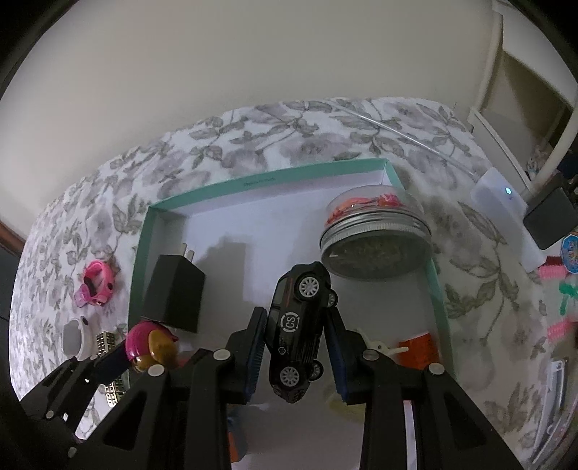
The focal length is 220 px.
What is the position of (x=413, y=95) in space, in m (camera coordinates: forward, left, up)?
(0.255, -0.198, 0.262)

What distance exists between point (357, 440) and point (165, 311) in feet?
0.519

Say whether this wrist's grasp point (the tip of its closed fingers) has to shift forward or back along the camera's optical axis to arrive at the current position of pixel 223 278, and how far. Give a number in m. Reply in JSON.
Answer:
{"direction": "forward", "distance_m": 0.044}

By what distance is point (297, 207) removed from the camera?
0.190m

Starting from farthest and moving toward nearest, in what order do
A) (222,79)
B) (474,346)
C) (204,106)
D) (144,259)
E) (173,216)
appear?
1. (204,106)
2. (222,79)
3. (173,216)
4. (144,259)
5. (474,346)

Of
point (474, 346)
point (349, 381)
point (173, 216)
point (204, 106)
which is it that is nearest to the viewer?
point (349, 381)

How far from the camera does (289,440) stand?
11.6 centimetres

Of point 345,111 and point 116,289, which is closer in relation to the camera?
point 116,289

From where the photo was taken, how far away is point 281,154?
224 millimetres

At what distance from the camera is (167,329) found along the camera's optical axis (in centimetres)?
12.6

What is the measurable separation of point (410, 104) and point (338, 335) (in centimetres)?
34.8

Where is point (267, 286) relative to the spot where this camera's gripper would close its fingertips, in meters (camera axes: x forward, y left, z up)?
(0.036, 0.020, 0.013)

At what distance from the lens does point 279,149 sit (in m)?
0.228

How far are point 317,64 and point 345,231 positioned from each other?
0.291 meters

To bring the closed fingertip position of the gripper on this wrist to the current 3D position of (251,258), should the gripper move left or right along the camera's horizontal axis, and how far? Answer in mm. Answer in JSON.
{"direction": "left", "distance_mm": 34}

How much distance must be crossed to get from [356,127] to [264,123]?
0.392 feet

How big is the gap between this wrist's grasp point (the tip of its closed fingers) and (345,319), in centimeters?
4.1

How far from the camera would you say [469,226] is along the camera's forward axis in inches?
6.43

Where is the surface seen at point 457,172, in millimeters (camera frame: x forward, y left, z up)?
(190, -188, 94)

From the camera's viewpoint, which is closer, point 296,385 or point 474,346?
point 296,385

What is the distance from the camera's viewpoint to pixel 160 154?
10.69 inches

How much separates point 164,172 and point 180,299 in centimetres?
20.3

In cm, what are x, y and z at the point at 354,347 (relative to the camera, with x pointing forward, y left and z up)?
(8.4, -2.5, -3.9)

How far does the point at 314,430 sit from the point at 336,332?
0.089 meters

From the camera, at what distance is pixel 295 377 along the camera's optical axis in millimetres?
92

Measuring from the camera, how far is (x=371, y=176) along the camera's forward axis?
18.4cm

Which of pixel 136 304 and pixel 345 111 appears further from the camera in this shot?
pixel 345 111
